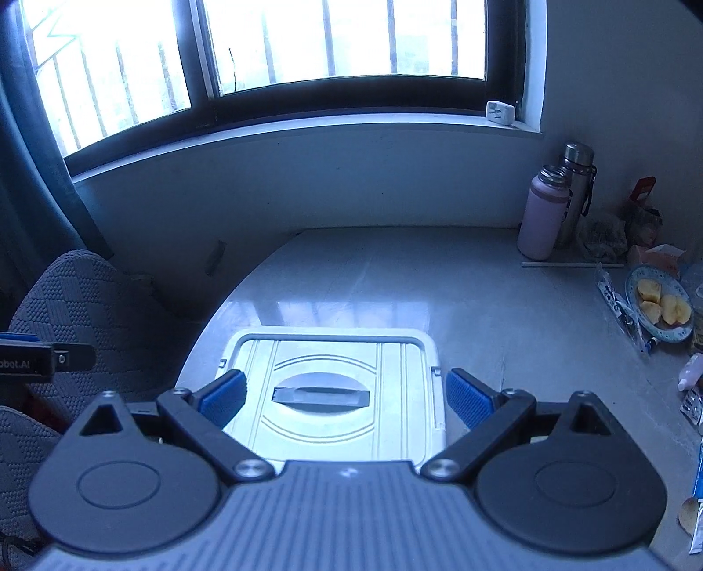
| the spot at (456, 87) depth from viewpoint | 634 millimetres |
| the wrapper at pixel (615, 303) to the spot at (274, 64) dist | 923 millimetres |
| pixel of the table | (440, 281) |
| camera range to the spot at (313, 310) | 552 millimetres |
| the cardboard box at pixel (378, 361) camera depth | cardboard box not visible |
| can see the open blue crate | no |
